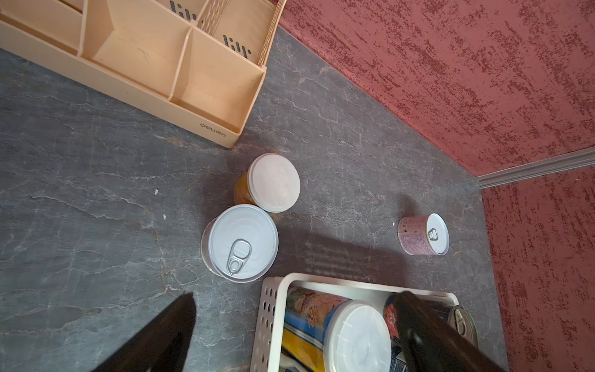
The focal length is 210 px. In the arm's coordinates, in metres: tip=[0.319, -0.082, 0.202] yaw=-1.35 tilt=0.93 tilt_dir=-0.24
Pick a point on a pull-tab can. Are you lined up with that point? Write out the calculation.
Pull-tab can: at (240, 243)
Going straight down, the gripper lands at: (215, 277)
Error right in the image ≈ 0.012 m
Error up in the image ≈ 0.033 m
Image right, in the arm's axes = (cos(yaw), sin(yaw)) = (cos(-1.35), sin(-1.35)) = (0.219, -0.976)
Image up, in the arm's axes = (-sin(yaw), cos(yaw)) = (0.976, 0.219)
Move = error right · image right + error up · image up = 0.012 · (0.219, -0.976) + 0.033 · (0.976, 0.219) = (0.035, -0.004) m
Target = tip + move = (0.319, -0.082) + (0.035, -0.004) = (0.354, -0.086) m
Length of the move = √(0.035² + (-0.004)²) = 0.035 m
Lined up (within 0.02 m)? 0.035 ≥ 0.02, so no
